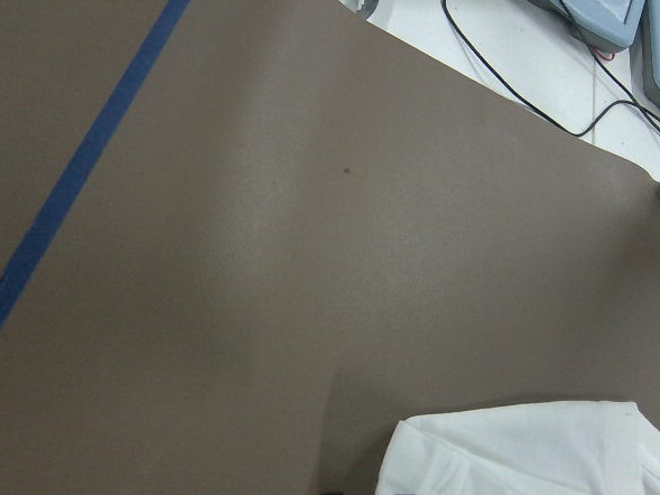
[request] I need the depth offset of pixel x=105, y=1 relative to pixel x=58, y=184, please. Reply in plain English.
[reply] Pixel x=105, y=1 is 0.042 meters farther back.
